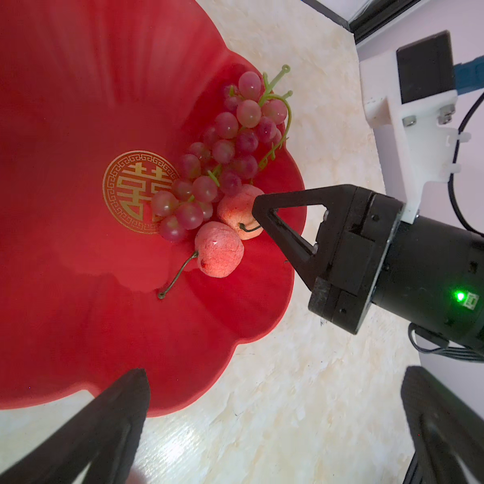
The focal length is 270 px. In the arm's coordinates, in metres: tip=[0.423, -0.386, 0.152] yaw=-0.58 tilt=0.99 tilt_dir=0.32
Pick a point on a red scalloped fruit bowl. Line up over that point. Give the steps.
Red scalloped fruit bowl: at (7, 217)
Going straight down, the gripper lands at: (155, 351)
Gap right in the picture ≈ -0.077 m
Gap up in the picture ≈ 0.067 m
Picture right, in the arm's axes = (cos(yaw), sin(yaw)) = (cos(-0.58), sin(-0.58)) = (0.836, -0.548)
Picture up, in the arm's axes = (-sin(yaw), cos(yaw)) = (0.548, 0.836)
Move = gap right × picture right + gap up × picture up = -0.077 × (0.836, -0.548) + 0.067 × (0.548, 0.836) = (-0.028, 0.098) m
Target = tip + move = (0.423, -0.386) + (-0.028, 0.098) = (0.395, -0.288) m
Length of the move = √((-0.028)² + 0.098²) = 0.102 m
Lined up before the move (within 0.02 m)? 0.102 ≥ 0.02, so no
